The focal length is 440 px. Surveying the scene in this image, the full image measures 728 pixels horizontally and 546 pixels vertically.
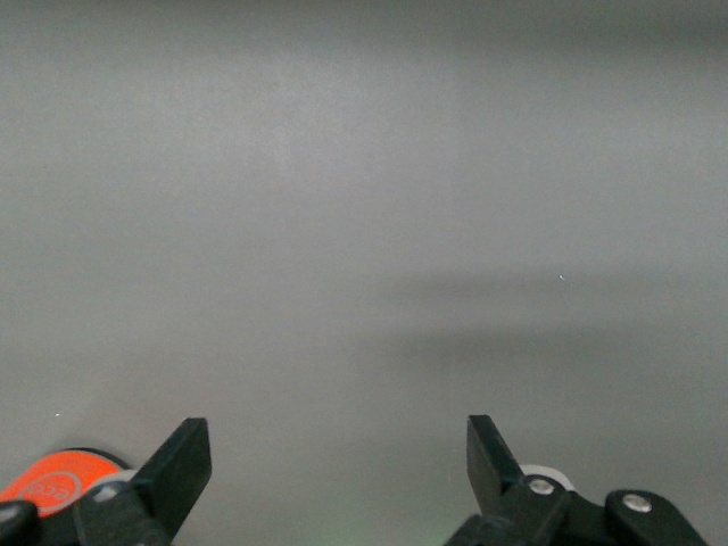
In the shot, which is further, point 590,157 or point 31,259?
point 31,259

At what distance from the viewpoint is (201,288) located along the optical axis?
58.0cm

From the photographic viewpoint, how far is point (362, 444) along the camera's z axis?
625mm

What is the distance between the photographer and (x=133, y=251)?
1.876 feet

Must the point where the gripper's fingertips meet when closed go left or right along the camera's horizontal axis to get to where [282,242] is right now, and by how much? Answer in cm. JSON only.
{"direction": "left", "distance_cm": 9.8}

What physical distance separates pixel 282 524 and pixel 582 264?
568 mm

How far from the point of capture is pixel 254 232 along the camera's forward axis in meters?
0.56

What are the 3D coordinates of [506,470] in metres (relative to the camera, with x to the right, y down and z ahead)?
(0.037, 0.051, 0.115)

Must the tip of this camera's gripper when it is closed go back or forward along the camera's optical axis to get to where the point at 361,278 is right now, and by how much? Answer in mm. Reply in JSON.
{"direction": "forward", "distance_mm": 408}

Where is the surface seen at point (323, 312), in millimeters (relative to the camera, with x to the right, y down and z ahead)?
(-58, 45, 583)

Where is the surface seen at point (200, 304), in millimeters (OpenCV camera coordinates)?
(-222, 35, 585)

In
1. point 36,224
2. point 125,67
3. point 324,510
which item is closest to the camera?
point 125,67

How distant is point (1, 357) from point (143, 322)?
215mm

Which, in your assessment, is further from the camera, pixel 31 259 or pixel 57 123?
pixel 31 259

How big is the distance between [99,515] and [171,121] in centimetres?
53.1

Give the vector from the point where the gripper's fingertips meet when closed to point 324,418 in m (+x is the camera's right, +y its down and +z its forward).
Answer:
(-0.050, 0.134, 0.453)

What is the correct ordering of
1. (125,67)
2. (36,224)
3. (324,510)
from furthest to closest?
(324,510) → (36,224) → (125,67)

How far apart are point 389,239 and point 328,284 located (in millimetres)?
99

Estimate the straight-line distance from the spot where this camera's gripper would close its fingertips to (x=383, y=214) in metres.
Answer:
0.41

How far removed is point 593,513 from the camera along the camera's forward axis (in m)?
0.10

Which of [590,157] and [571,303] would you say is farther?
[571,303]

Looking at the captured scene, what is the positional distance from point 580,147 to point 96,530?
579mm

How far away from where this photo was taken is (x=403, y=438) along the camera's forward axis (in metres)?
0.62

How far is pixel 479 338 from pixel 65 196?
1.858ft

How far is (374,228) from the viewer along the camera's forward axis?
0.56m

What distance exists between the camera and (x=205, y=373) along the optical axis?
0.61 meters

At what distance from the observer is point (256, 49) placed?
20.26 inches
